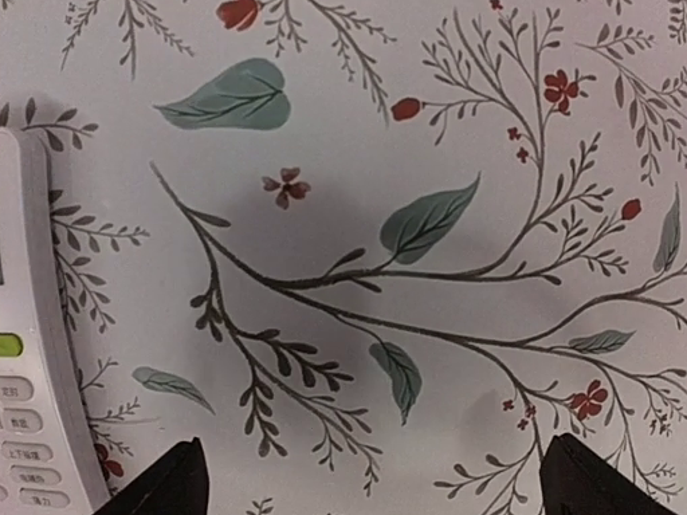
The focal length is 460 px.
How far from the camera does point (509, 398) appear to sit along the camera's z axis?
0.13 metres

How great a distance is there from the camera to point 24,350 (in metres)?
0.10

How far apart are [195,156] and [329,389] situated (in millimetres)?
72

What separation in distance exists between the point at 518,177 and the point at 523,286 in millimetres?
32

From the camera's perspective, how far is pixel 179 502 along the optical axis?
0.08m

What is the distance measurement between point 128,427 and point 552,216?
14.1 cm

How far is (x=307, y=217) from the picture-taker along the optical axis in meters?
0.12

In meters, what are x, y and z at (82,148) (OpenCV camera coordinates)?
(-0.070, -0.028, 0.106)

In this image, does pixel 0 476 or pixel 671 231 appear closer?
pixel 0 476

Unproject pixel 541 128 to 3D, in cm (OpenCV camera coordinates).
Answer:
(5.8, -3.8, 12.3)

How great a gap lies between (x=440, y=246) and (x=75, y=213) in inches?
3.93

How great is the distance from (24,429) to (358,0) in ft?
0.49

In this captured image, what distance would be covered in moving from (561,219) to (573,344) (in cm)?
4.2

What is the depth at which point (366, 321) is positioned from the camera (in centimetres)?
12.4

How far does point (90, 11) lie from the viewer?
10.0cm

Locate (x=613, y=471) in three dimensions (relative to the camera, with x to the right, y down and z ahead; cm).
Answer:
(5.1, 4.2, 7.1)

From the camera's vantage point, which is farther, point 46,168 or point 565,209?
point 565,209

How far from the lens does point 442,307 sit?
0.13 meters

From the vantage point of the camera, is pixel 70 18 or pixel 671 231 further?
pixel 671 231

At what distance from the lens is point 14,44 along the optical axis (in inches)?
3.85

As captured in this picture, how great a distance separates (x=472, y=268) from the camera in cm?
12.6
